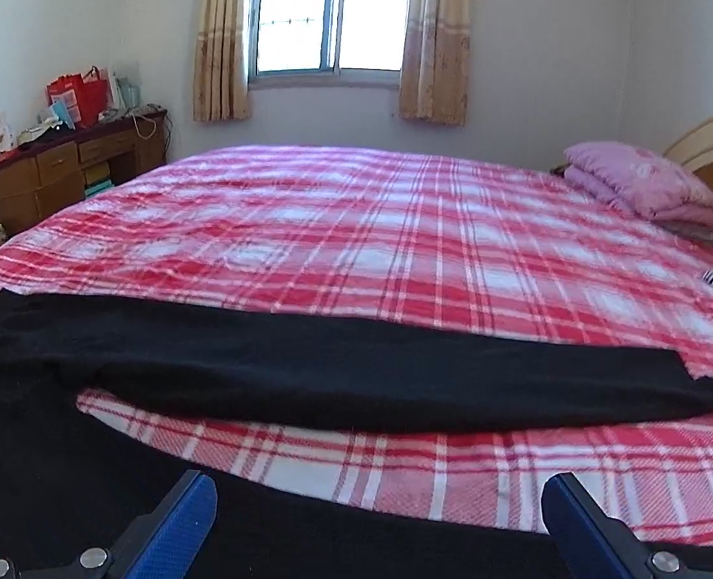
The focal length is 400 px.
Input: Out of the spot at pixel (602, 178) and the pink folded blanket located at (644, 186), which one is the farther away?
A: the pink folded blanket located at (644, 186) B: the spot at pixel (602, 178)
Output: B
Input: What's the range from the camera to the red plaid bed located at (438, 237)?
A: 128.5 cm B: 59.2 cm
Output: B
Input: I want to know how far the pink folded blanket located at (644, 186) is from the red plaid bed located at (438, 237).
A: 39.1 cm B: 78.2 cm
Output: B
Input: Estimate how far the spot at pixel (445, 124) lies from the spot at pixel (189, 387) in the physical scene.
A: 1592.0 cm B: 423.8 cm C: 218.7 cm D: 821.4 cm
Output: C
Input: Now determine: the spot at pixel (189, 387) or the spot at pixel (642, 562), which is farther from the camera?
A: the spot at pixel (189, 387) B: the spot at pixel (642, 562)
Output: A
